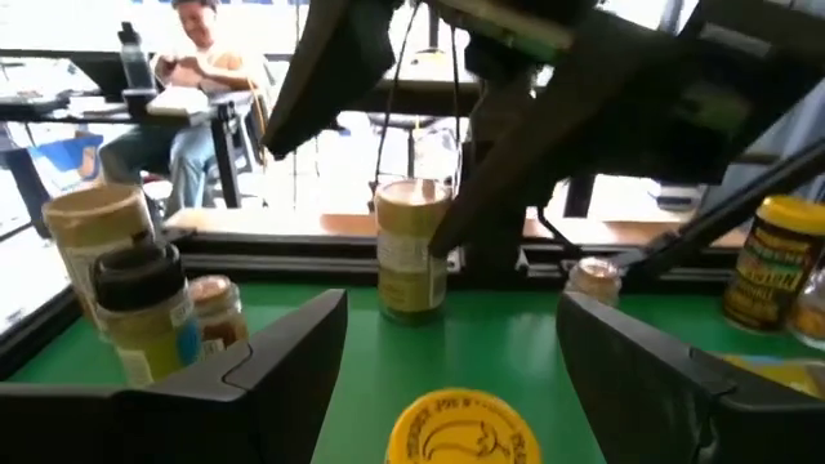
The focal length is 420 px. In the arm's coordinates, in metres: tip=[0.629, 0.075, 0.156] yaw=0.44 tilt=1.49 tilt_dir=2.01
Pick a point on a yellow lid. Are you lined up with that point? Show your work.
Yellow lid: at (459, 427)
Going straight down, the gripper lands at: (448, 449)
Error right in the picture ~ 0.005 m
Error up in the picture ~ 0.008 m
Picture right, in the arm's axes = (cos(yaw), sin(yaw)) = (cos(0.44), sin(0.44)) = (0.905, 0.426)
Picture up, in the arm's axes = (-sin(yaw), cos(yaw)) = (-0.426, 0.905)
Move = error right * picture right + error up * picture up = 0.005 * (0.905, 0.426) + 0.008 * (-0.426, 0.905) = (0.001, 0.009) m
New position = tip + move = (0.629, 0.075) + (0.001, 0.009) = (0.630, 0.084) m
Length of the move = sqrt(0.001**2 + 0.009**2) = 0.009 m
Lined up (within 0.02 m)? 0.009 < 0.02, so yes
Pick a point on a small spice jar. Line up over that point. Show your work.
Small spice jar: at (594, 279)
Going straight down, the gripper lands at: (448, 449)
Error right in the picture ~ 0.124 m
Error up in the picture ~ 0.185 m
Picture right, in the arm's axes = (cos(yaw), sin(yaw)) = (cos(0.44), sin(0.44)) = (0.905, 0.426)
Picture up, in the arm's axes = (-sin(yaw), cos(yaw)) = (-0.426, 0.905)
Move = error right * picture right + error up * picture up = 0.124 * (0.905, 0.426) + 0.185 * (-0.426, 0.905) = (0.033, 0.220) m
New position = tip + move = (0.629, 0.075) + (0.033, 0.220) = (0.662, 0.295) m
Length of the move = sqrt(0.033**2 + 0.220**2) = 0.222 m
Lined up to begin with (within 0.02 m)? 0.222 >= 0.02, so no
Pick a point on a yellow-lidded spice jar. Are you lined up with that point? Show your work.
Yellow-lidded spice jar: at (414, 199)
Going straight down, the gripper lands at: (448, 449)
Error right in the picture ~ -0.013 m
Error up in the picture ~ 0.198 m
Picture right, in the arm's axes = (cos(yaw), sin(yaw)) = (cos(0.44), sin(0.44)) = (0.905, 0.426)
Picture up, in the arm's axes = (-sin(yaw), cos(yaw)) = (-0.426, 0.905)
Move = error right * picture right + error up * picture up = -0.013 * (0.905, 0.426) + 0.198 * (-0.426, 0.905) = (-0.096, 0.174) m
New position = tip + move = (0.629, 0.075) + (-0.096, 0.174) = (0.533, 0.249) m
Length of the move = sqrt((-0.096)**2 + 0.174**2) = 0.199 m
Lined up (within 0.02 m)? 0.199 >= 0.02, so no
